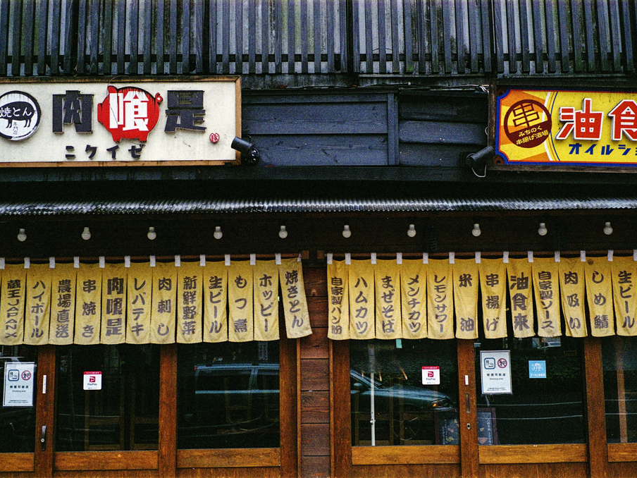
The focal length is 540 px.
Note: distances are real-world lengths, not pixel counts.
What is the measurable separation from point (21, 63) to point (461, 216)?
6678mm

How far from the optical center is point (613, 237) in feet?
25.7

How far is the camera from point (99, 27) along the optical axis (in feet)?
25.5

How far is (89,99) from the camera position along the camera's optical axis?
7.33 meters

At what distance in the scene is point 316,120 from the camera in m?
7.57

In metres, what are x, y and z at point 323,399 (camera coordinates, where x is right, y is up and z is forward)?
(0.08, -2.28, 7.62)

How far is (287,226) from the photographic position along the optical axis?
7.86 metres

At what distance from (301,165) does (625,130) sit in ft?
14.8

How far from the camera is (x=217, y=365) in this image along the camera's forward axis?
7.82 m

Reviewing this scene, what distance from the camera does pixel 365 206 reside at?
7.02 meters

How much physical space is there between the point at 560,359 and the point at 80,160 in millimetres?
7384

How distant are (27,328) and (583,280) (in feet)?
26.2

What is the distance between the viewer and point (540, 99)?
290 inches

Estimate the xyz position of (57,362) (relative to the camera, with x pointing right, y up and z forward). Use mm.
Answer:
(-3785, -1793, 7818)

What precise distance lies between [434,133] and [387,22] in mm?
1771

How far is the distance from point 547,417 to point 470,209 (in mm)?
3350

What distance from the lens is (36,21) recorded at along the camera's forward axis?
7791 mm

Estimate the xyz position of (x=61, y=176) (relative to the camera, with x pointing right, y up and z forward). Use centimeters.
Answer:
(-353, 86, 740)
